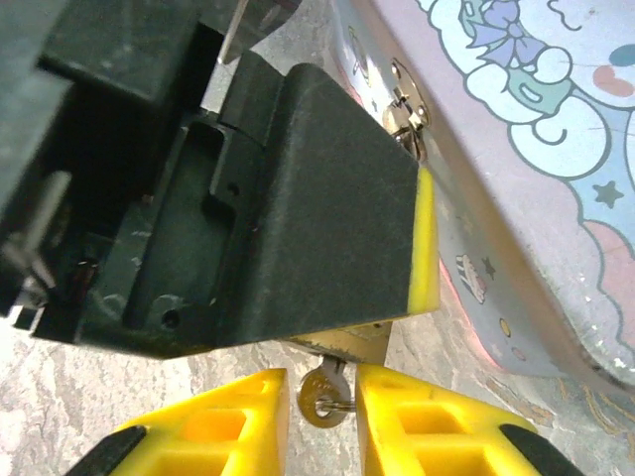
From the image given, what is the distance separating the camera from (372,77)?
13.2 cm

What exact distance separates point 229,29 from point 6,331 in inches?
7.01

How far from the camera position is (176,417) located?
0.067 m

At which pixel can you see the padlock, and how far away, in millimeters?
(342, 345), 93 millimeters

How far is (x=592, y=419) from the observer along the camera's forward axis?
131 millimetres

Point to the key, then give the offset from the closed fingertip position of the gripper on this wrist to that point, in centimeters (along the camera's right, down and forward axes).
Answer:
(322, 405), offset (0.0, 0.5, 0.1)

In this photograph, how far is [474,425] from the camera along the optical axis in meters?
0.063

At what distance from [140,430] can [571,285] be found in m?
0.078

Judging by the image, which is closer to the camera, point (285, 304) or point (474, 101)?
point (285, 304)

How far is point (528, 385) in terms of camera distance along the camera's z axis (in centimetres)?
13.7

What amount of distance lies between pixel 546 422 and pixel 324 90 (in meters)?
0.133

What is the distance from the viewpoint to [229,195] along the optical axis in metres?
0.070

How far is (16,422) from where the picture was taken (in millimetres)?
155

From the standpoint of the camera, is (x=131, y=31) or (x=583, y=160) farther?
(x=583, y=160)

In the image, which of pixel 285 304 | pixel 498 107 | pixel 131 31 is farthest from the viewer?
pixel 498 107

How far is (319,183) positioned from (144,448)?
2.06 inches

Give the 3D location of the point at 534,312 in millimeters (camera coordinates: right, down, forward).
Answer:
(45, 16, 80)

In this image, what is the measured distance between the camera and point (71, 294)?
0.201 feet

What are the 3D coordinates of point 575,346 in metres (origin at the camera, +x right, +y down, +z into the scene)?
(0.045, 0.019, 0.067)
